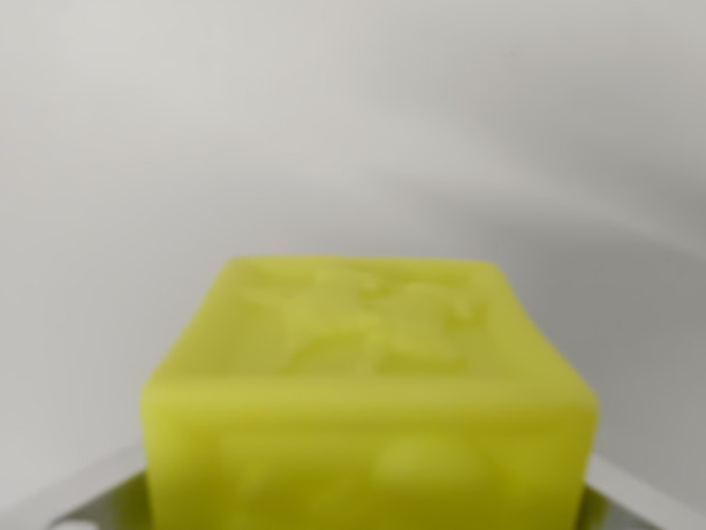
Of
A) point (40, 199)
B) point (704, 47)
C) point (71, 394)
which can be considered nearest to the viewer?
point (704, 47)

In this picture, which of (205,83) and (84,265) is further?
(84,265)

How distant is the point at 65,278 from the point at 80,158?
0.05 m

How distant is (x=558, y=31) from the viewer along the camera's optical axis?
8.83 inches

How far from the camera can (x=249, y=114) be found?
238 millimetres

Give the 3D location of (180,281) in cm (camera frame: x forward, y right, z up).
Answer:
(25.9, -7.6, -0.7)

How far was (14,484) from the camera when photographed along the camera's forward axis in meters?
0.29

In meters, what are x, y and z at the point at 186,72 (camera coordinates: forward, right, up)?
(0.235, -0.067, 0.077)

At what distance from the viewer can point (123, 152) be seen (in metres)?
0.24

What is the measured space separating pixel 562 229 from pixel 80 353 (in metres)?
0.22

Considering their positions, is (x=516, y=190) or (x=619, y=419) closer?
(x=516, y=190)

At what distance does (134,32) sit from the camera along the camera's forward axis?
0.23 m

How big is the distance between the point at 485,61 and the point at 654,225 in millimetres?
98

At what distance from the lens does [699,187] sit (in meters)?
0.23

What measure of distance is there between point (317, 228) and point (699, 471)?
0.682ft

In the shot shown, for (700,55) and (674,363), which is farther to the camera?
(674,363)

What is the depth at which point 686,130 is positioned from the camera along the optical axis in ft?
0.76

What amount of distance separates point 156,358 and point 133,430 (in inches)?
1.56

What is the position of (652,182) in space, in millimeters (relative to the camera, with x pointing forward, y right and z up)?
(238, 122, 34)

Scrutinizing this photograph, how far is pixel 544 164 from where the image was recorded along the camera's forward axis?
0.782 feet

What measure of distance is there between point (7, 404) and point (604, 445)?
27.8 centimetres

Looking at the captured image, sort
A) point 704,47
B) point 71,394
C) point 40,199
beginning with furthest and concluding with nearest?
point 71,394, point 40,199, point 704,47

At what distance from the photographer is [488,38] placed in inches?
8.91
